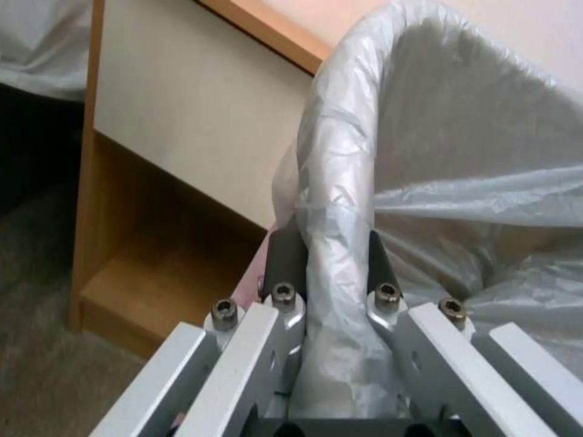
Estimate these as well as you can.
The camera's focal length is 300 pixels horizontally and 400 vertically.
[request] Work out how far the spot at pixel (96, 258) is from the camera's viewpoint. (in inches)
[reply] about 18.1 in
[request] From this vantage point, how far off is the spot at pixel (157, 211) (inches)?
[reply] about 24.4 in
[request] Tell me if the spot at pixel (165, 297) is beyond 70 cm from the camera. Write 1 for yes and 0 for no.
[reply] 0
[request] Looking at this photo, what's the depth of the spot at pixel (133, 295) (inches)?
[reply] about 19.2 in
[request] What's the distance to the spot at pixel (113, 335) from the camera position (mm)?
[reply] about 475 mm
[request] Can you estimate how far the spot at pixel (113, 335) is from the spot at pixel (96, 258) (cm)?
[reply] about 9.7 cm
